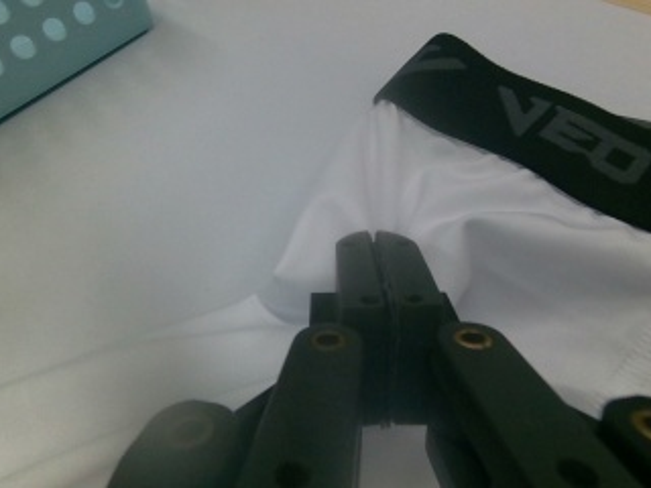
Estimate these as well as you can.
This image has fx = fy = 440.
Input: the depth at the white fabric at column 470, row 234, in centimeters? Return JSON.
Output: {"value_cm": 12.7}
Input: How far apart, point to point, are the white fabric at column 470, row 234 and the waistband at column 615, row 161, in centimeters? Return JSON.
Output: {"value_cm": 5.6}
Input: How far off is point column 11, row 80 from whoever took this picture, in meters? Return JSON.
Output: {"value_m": 0.191}
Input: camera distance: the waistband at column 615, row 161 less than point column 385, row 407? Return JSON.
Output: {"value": false}
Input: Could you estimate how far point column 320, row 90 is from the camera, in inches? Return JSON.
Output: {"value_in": 7.2}
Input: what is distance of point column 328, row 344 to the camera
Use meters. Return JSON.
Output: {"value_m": 0.074}
